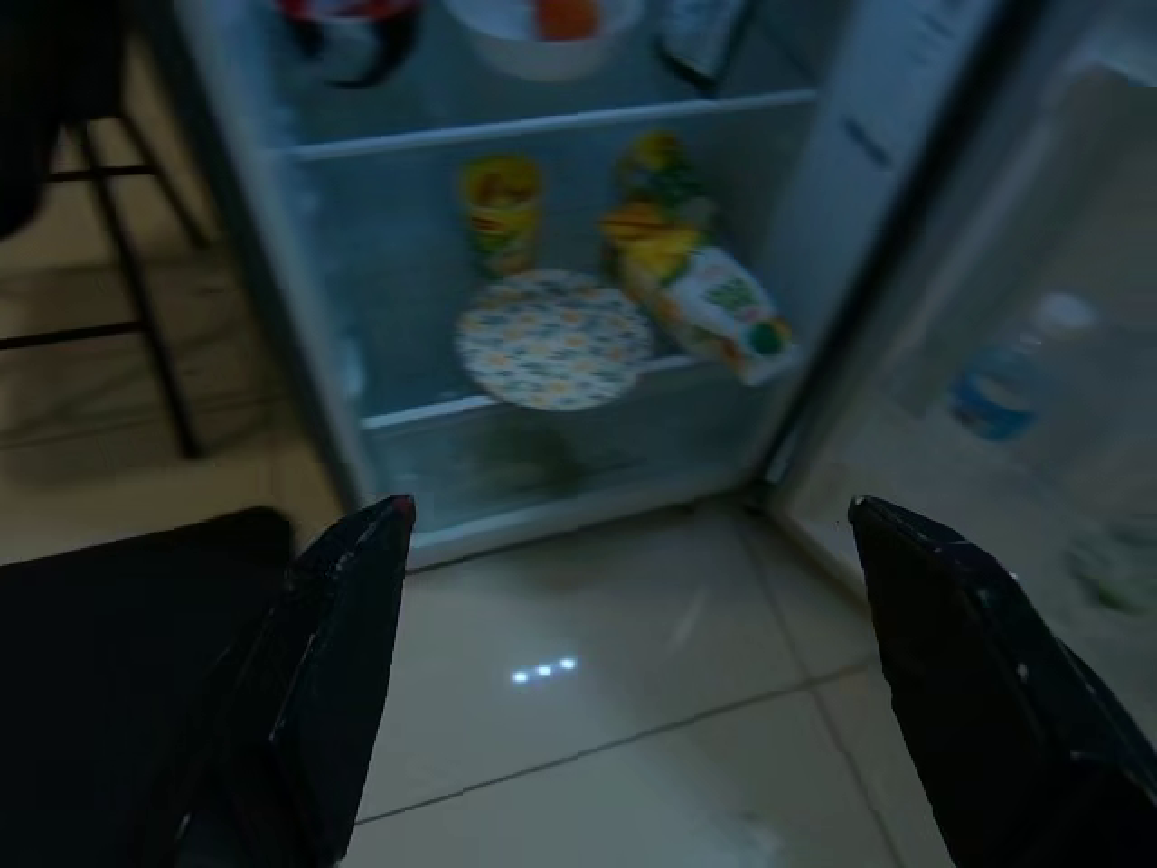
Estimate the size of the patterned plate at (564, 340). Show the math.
Real size: about 15.3 cm
Opposite edges: (456, 340), (651, 340)
Size in pixels = 651 - 456 = 195 px
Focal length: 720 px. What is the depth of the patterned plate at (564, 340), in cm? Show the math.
Depth = focal length * real size / size in pixels = 720 * 15.3 / 195 = 56.5 cm
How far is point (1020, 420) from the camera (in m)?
0.415
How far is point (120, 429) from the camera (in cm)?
86.0
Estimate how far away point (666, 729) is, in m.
0.667
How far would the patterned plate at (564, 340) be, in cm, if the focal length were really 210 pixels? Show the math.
Depth = focal length * real size / size in pixels = 210 * 15.3 / 195 = 16.5 cm
